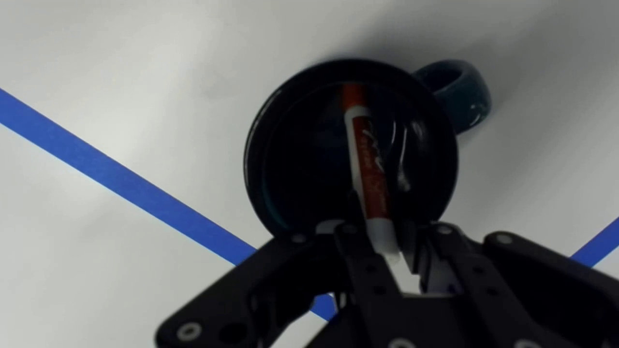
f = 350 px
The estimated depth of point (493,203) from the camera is 0.278 m.
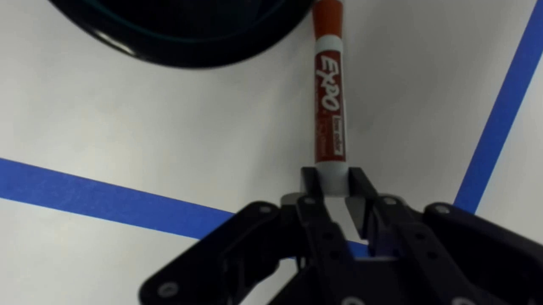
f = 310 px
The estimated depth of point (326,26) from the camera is 0.184 m.
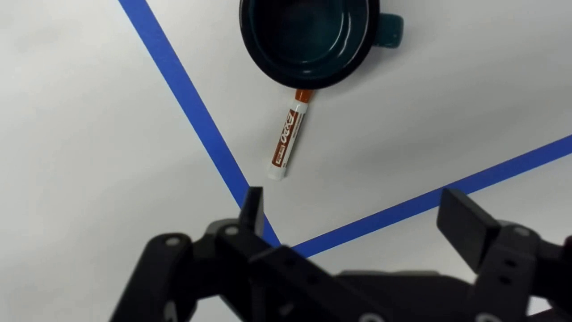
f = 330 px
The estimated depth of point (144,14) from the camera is 0.312 m.
